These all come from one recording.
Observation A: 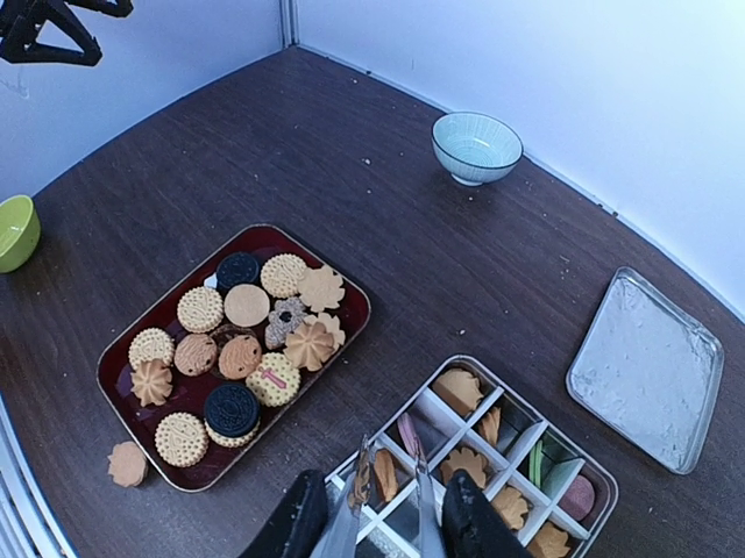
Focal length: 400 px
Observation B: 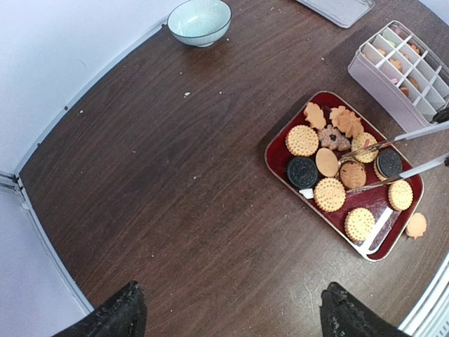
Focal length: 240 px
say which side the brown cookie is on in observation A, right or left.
left
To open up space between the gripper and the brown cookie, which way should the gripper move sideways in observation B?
left
